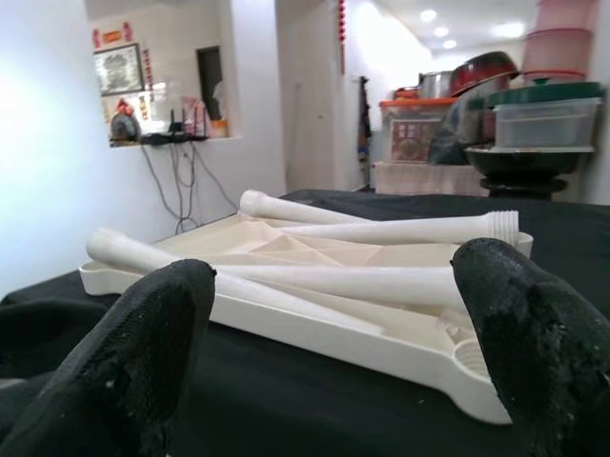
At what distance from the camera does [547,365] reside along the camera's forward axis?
6.5 cm

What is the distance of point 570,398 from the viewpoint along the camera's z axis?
61mm

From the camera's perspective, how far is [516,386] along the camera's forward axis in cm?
7.3

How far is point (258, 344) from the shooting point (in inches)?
12.07

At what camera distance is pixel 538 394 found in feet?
0.219

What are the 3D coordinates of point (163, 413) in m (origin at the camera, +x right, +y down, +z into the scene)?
(-0.026, 0.034, 0.070)

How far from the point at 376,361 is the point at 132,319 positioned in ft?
0.725

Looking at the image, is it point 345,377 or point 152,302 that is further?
point 345,377

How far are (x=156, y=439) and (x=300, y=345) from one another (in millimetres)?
230

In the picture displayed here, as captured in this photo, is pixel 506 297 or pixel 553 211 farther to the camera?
pixel 553 211

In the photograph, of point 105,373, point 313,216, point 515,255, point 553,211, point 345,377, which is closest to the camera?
point 105,373

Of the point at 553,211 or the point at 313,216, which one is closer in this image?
the point at 313,216

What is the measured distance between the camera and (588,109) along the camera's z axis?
94.9 cm

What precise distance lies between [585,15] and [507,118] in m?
0.395

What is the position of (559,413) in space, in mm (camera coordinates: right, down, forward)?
(42, 31, 63)

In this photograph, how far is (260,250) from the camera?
1.627 feet

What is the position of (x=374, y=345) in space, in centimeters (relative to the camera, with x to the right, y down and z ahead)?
(4.7, 8.1, 25.8)

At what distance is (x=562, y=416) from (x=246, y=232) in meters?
0.511

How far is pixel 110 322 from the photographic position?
68 mm

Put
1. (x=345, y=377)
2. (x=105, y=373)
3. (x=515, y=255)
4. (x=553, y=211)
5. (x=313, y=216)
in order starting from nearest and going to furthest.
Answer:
(x=105, y=373)
(x=515, y=255)
(x=345, y=377)
(x=313, y=216)
(x=553, y=211)

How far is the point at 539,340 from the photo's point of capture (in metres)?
0.067

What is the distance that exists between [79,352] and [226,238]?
1.571 feet
